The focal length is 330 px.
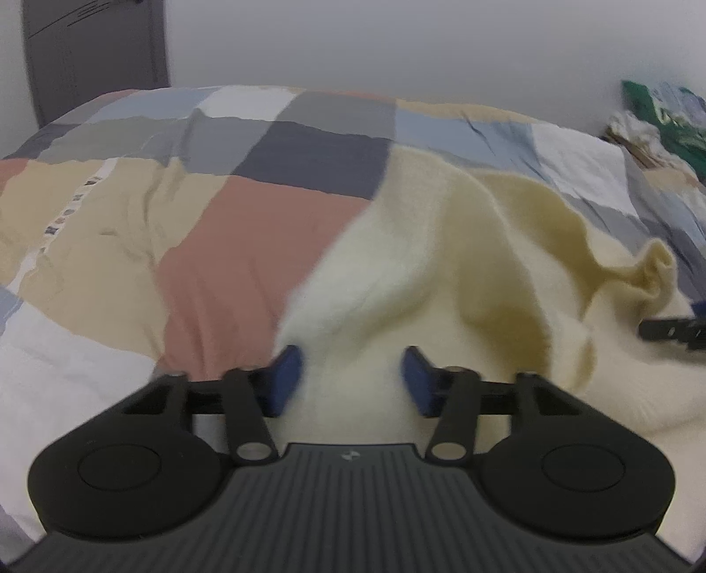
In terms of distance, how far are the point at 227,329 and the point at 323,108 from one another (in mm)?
446

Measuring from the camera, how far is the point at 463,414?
7.6 cm

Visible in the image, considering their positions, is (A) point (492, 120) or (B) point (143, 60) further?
(B) point (143, 60)

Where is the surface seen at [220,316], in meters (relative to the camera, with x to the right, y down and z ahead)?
(-0.085, 0.025, 0.204)

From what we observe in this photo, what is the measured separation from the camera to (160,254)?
24.0 cm

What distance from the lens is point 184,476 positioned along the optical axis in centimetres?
4.8

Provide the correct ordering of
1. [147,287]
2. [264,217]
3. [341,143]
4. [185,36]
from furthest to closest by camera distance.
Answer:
1. [185,36]
2. [341,143]
3. [264,217]
4. [147,287]

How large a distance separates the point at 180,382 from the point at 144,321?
14.6 centimetres

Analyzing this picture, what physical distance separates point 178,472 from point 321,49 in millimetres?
1154

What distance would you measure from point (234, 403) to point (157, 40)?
1376 mm

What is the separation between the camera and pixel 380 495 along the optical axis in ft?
0.161

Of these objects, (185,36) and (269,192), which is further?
(185,36)

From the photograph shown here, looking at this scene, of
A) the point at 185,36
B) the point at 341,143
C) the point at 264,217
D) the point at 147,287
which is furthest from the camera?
the point at 185,36

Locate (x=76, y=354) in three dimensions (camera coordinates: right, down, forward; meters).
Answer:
(-0.198, 0.055, 0.172)

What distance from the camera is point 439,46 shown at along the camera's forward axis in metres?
0.839

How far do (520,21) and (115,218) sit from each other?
1189mm

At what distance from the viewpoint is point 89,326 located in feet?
0.622

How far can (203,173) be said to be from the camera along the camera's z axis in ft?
1.112

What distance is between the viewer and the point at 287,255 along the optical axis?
0.256 metres

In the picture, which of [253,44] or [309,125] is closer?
[309,125]

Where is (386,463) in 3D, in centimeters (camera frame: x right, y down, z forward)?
(0.7, 3.6, 5.8)

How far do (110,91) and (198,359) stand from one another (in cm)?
148.3

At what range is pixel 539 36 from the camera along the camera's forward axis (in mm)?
733
